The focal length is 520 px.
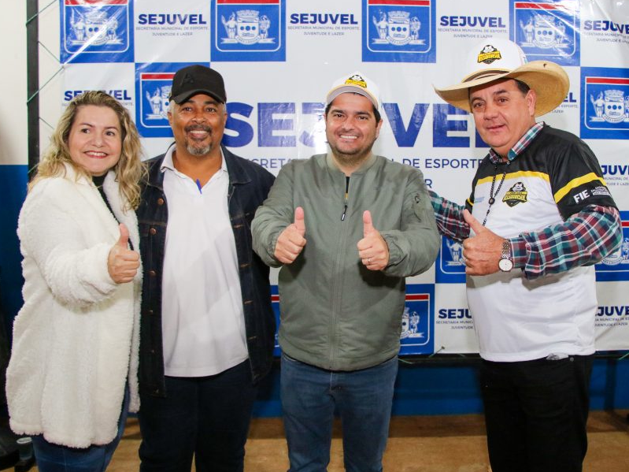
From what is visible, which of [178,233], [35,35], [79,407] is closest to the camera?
[79,407]

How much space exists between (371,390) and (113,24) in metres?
2.20

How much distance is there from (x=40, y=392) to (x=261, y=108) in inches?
67.8

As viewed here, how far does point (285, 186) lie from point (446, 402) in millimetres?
2063

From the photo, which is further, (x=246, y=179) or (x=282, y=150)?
(x=282, y=150)

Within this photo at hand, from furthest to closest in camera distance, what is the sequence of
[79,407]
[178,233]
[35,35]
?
[35,35] > [178,233] > [79,407]

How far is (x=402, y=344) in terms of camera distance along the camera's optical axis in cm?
278

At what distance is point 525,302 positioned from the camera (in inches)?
64.7

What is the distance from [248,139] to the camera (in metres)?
2.70

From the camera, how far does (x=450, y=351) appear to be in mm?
2767

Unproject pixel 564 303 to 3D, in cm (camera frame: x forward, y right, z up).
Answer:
(162, 79, -21)

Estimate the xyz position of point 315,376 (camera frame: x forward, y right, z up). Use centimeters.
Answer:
(165, 0, -45)

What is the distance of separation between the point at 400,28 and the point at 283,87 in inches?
26.6

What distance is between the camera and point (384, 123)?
267 cm

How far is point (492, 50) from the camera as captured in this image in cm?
173

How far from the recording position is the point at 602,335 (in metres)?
2.79

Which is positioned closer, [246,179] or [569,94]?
[246,179]

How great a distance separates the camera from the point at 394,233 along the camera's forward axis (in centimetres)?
144

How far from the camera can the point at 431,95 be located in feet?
8.83

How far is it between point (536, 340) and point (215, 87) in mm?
1342

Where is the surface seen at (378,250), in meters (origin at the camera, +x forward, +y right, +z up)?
(1.35, 0.17, -0.04)

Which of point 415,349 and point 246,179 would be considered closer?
point 246,179

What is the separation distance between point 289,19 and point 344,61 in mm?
352
